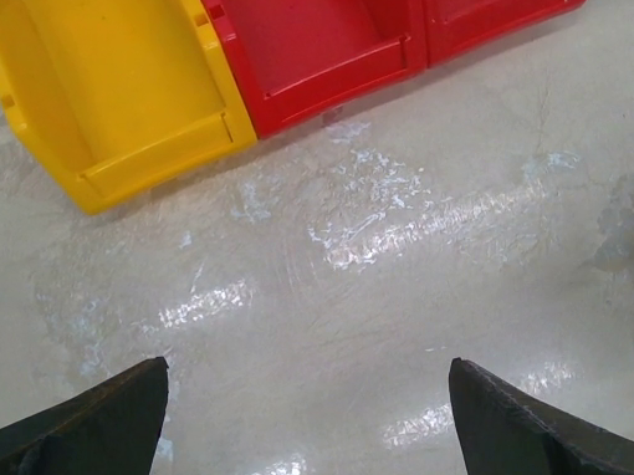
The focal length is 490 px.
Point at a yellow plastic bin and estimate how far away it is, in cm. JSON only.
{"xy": [111, 76], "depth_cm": 33.6}
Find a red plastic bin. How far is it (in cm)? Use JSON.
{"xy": [307, 46], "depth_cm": 34.1}
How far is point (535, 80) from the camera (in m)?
0.35
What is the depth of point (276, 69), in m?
0.34
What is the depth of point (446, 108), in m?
0.35
